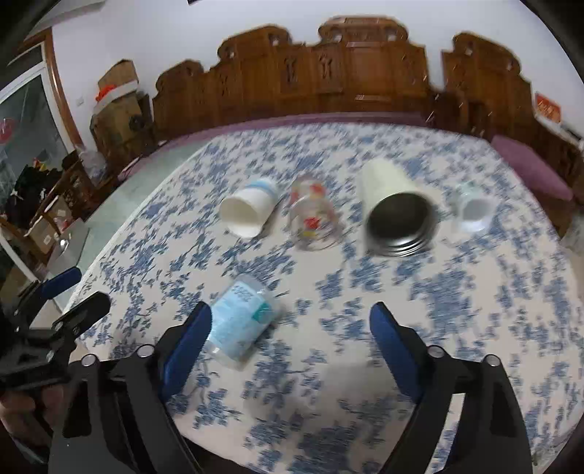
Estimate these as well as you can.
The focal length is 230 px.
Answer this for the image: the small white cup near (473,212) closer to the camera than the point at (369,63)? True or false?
True
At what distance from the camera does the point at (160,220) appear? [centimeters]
42.1 cm
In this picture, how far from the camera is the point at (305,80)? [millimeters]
1076 mm
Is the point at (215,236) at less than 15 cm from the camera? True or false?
False
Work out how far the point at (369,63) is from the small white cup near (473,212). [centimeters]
120.2 cm
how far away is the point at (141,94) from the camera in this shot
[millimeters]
1417 mm
